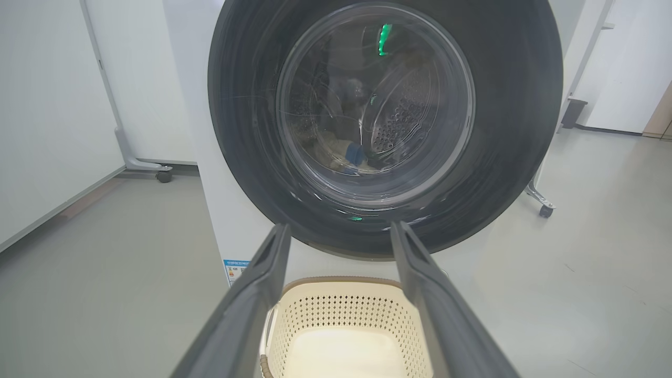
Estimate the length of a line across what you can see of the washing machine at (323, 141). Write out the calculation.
Physical size ≈ 53.4 cm
Edges: (193, 141), (550, 141)
Size in pixels = 550 − 193 = 357 px
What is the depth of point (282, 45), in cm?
36.8
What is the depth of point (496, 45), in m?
0.33
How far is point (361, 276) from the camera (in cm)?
52.6
